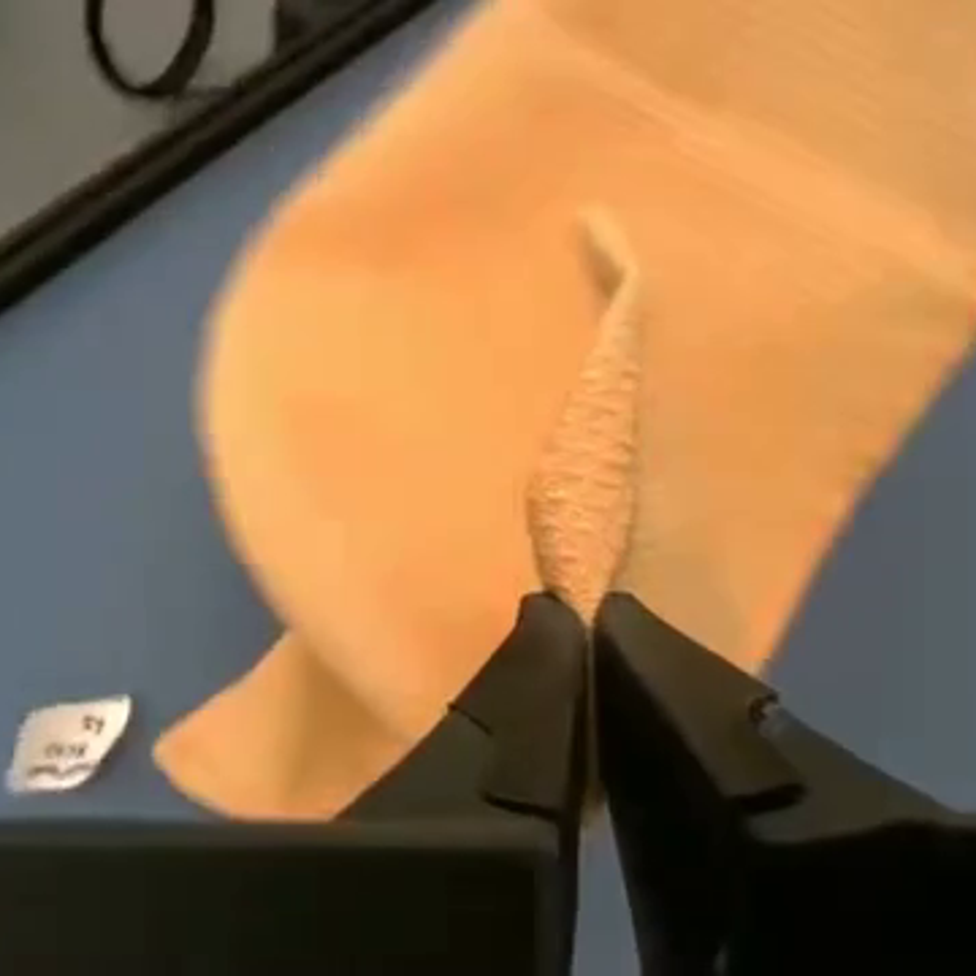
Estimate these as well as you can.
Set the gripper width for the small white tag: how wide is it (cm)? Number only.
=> 4.2
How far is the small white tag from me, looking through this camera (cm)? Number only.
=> 35.5
